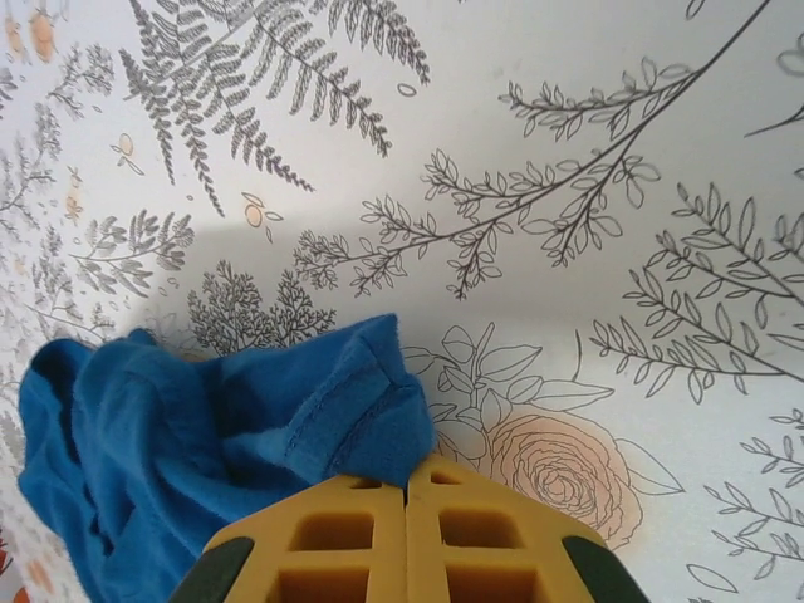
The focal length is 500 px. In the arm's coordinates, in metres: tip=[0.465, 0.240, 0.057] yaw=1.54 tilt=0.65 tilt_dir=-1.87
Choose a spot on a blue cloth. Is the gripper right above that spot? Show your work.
Blue cloth: at (155, 449)
Spot straight below the gripper: (498, 399)
Error right in the picture ~ -0.089 m
Error up in the picture ~ -0.026 m
Picture right, in the arm's axes = (cos(yaw), sin(yaw)) = (cos(1.54), sin(1.54)) = (0.031, 1.000)
Picture up, in the arm's axes = (-sin(yaw), cos(yaw)) = (-1.000, 0.031)
Move = error right * picture right + error up * picture up = -0.089 * (0.031, 1.000) + (-0.026) * (-1.000, 0.031) = (0.023, -0.090) m
Target = tip + move = (0.465, 0.240) + (0.023, -0.090) = (0.488, 0.150) m
Length of the move = sqrt(0.023**2 + (-0.090)**2) = 0.093 m
Lined up (within 0.02 m)? 0.093 >= 0.02, so no
